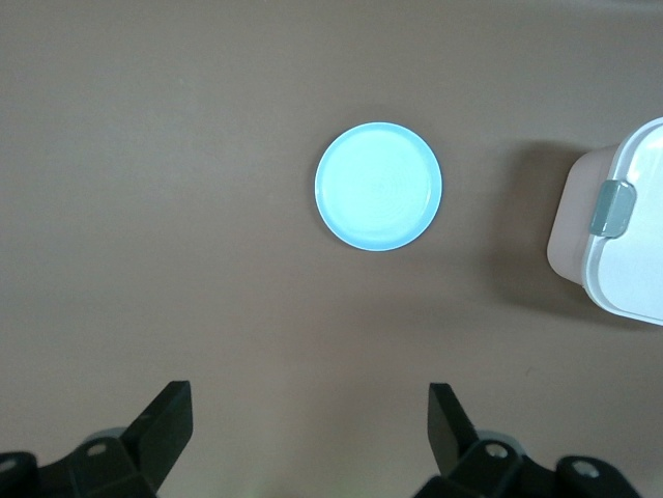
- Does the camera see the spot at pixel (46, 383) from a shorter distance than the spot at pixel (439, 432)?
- no
